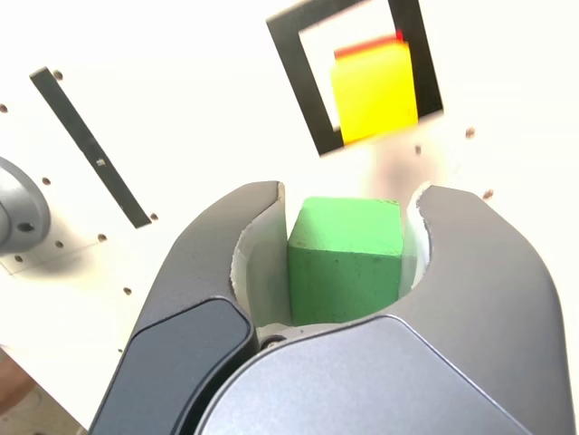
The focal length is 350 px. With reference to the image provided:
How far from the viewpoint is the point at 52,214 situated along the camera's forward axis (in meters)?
0.341

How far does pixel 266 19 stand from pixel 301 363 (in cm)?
24.6

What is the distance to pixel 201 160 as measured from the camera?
29.7 cm

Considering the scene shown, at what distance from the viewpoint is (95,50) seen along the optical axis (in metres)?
0.265

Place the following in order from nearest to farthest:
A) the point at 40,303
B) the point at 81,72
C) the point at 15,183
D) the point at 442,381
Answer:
the point at 442,381
the point at 81,72
the point at 15,183
the point at 40,303

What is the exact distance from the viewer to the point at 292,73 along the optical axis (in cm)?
25.7

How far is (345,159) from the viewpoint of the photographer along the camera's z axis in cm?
28.4

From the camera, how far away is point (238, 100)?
0.887 ft

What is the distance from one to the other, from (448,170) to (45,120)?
335mm

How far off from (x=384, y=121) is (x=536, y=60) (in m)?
0.135

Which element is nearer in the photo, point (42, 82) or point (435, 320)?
point (435, 320)

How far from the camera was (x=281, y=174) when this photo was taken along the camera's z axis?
0.295 m

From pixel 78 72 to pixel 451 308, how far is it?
31.4 cm

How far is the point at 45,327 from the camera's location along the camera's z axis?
42.3cm

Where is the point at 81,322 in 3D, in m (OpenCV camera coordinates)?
(-0.240, 0.122, 0.410)

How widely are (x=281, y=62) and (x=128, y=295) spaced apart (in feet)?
0.945

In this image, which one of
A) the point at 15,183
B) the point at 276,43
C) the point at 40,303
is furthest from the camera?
the point at 40,303

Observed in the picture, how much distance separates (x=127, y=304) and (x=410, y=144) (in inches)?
13.06

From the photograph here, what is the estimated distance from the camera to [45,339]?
433mm

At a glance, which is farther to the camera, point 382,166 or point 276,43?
point 382,166

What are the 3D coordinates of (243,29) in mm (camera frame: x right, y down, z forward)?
(-30, -132, 247)

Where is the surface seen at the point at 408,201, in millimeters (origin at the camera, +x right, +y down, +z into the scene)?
(101, -13, 294)
